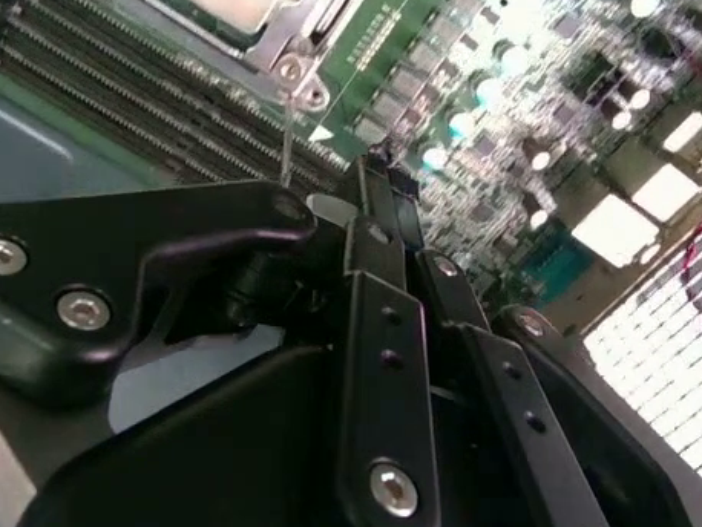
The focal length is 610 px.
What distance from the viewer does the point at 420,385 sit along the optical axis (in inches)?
3.34

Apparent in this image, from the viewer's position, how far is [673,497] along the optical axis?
0.300 feet

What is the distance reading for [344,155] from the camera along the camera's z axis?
0.22m

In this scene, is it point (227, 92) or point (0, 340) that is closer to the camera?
point (0, 340)

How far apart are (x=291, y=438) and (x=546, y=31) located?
16.7 cm

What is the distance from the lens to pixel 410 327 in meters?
0.10

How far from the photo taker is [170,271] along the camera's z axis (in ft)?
0.30

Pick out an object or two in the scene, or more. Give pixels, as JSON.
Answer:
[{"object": "thin wire lever", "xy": [288, 127]}]

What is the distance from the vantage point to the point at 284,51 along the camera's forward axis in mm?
192

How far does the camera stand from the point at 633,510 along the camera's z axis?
3.78 inches

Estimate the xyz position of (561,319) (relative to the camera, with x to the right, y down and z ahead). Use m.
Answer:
(0.075, 0.020, 0.221)

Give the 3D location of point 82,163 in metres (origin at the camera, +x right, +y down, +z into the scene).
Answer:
(-0.096, -0.036, 0.211)

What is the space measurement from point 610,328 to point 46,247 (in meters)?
0.18

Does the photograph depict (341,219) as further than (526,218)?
No

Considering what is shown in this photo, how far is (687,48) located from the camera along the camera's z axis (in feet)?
0.58

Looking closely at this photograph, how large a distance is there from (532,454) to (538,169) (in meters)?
0.15

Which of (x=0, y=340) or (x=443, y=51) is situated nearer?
(x=0, y=340)

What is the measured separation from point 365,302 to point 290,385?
1.9 centimetres
